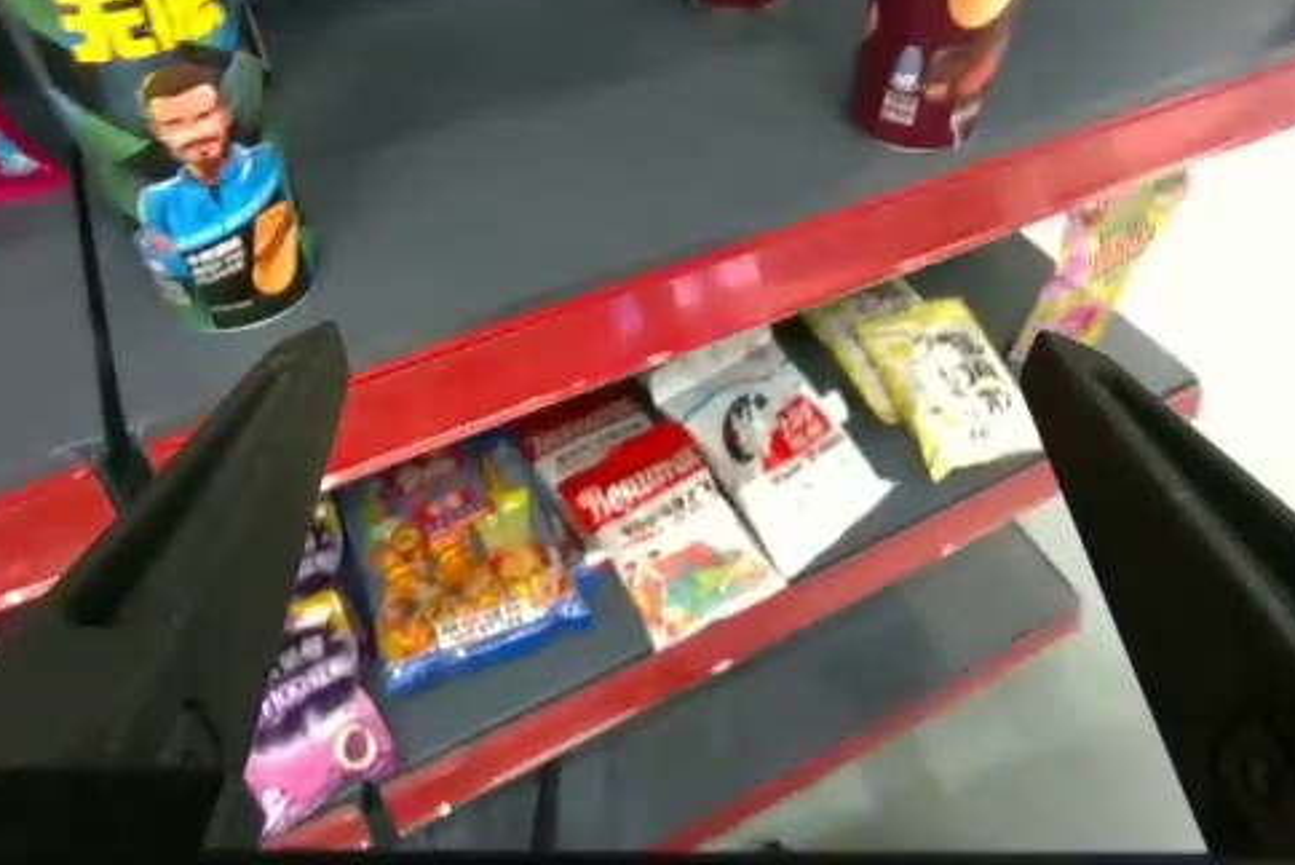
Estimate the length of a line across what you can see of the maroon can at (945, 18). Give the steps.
Physical span ~ 6.4 cm
Edge pixels: (870, 4), (1009, 31)
Apparent span = sqrt((1009 - 870)**2 + (31 - 4)**2) = 142 px
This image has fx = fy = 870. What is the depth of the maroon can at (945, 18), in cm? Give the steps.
Depth = focal length * physical span / apparent span = 870 * 6.4 / 142 = 39.2 cm
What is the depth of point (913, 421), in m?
0.834
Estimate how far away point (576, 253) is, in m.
0.372
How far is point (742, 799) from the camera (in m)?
1.019
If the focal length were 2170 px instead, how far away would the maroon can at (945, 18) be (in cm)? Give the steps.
Depth = focal length * physical span / apparent span = 2170 * 6.4 / 142 = 97.8 cm
